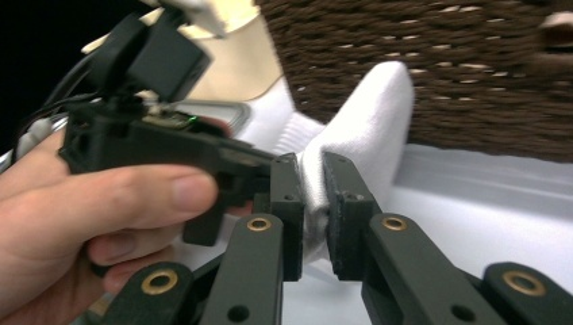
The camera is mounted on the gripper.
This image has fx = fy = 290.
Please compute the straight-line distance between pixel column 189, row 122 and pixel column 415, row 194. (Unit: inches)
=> I'd say 5.4 inches.
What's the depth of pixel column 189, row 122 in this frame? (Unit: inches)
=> About 6.4 inches from the camera.
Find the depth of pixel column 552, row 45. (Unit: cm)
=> The depth is 12.7 centimeters.
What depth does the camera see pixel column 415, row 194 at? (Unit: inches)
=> About 6.9 inches.
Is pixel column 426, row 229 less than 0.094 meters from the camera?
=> no
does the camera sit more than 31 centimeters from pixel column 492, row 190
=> no
